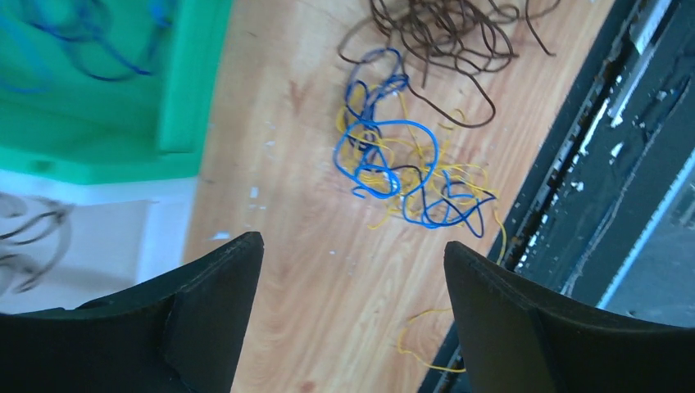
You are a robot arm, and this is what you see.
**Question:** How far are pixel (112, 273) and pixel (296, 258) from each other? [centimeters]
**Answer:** 13.2 centimeters.

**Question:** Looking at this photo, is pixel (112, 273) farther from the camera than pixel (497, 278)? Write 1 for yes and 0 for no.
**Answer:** 1

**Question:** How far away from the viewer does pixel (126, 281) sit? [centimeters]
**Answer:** 25.8 centimeters.

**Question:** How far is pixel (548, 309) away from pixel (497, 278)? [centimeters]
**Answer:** 2.2 centimeters.

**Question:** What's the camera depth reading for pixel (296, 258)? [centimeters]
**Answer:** 28.3 centimeters.

